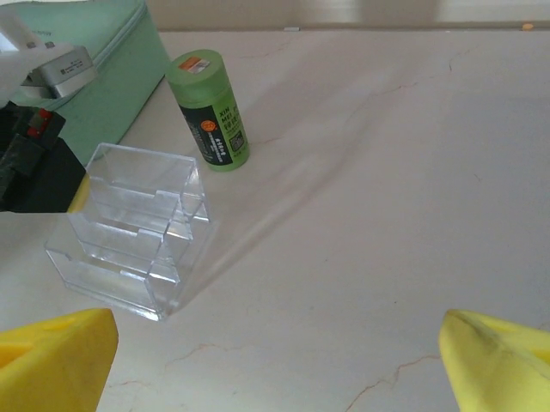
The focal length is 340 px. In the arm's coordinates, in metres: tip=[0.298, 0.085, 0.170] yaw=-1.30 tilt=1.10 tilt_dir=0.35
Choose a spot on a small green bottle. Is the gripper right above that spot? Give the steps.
Small green bottle: at (198, 77)
Going straight down, the gripper lands at: (311, 397)
Error right in the picture ≈ -0.073 m
Error up in the picture ≈ 0.212 m
Picture right, in the arm's axes = (cos(yaw), sin(yaw)) = (cos(-1.30), sin(-1.30)) = (0.267, -0.964)
Picture up, in the arm's axes = (-sin(yaw), cos(yaw)) = (0.964, 0.267)
Move = error right × picture right + error up × picture up = -0.073 × (0.267, -0.964) + 0.212 × (0.964, 0.267) = (0.185, 0.127) m
Target = tip + move = (0.298, 0.085) + (0.185, 0.127) = (0.483, 0.212) m
Distance to move = √(0.185² + 0.127²) = 0.224 m
Lined up (within 0.02 m)? 0.224 ≥ 0.02, so no
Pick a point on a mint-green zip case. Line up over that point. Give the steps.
Mint-green zip case: at (115, 29)
Going straight down, the gripper lands at: (311, 397)
Error right in the picture ≈ -0.197 m
Error up in the picture ≈ 0.358 m
Picture right, in the arm's axes = (cos(yaw), sin(yaw)) = (cos(-1.30), sin(-1.30)) = (0.267, -0.964)
Picture up, in the arm's axes = (-sin(yaw), cos(yaw)) = (0.964, 0.267)
Move = error right × picture right + error up × picture up = -0.197 × (0.267, -0.964) + 0.358 × (0.964, 0.267) = (0.293, 0.285) m
Target = tip + move = (0.298, 0.085) + (0.293, 0.285) = (0.591, 0.370) m
Distance to move = √(0.293² + 0.285²) = 0.409 m
Lined up before the move (within 0.02 m)? 0.409 ≥ 0.02, so no
